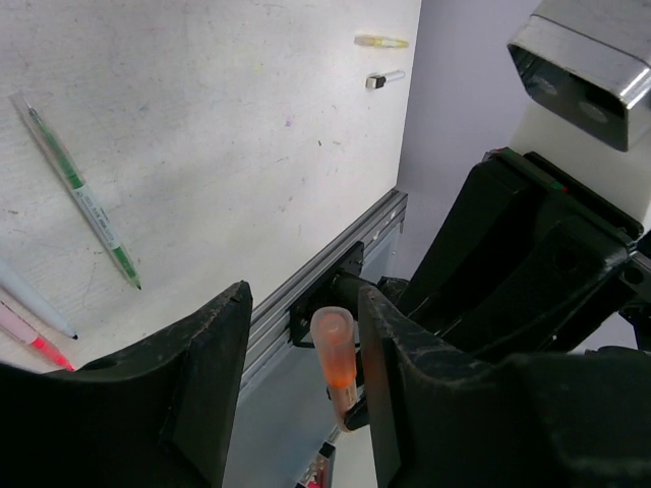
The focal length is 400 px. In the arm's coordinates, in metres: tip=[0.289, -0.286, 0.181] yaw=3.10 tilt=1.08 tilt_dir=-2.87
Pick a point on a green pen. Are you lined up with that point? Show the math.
Green pen: pixel (51, 144)
Going straight down, the gripper lands at: (47, 193)
Error right in the image: about 0.009 m
Error up in the image: about 0.025 m
Image right, in the arm's axes = (cos(yaw), sin(yaw)) = (cos(3.10), sin(3.10)) = (-0.999, 0.042)
Image up, in the arm's axes = (-sin(yaw), cos(yaw)) = (-0.042, -0.999)
Move = error right * image right + error up * image up = 0.009 * (-0.999, 0.042) + 0.025 * (-0.042, -0.999) = (-0.010, -0.025) m
Target = tip + move = (0.289, -0.286) + (-0.010, -0.025) = (0.279, -0.311) m
Distance to move = sqrt((-0.010)^2 + (-0.025)^2) = 0.027 m
Lined up (within 0.02 m)? 0.027 >= 0.02, so no
